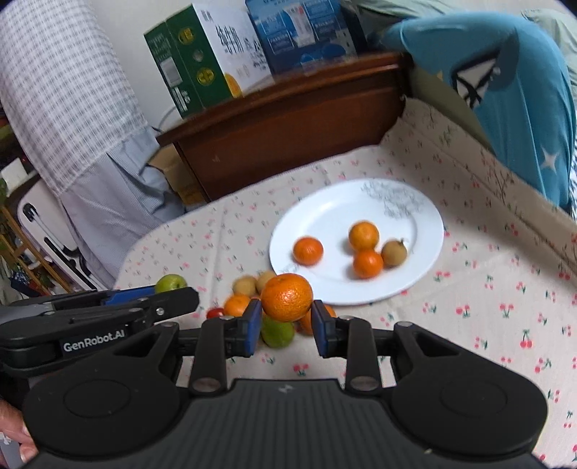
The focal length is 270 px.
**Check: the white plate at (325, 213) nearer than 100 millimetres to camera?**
no

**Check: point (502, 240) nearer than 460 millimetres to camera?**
yes

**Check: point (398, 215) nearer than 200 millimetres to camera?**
no

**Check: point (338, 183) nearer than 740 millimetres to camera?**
yes

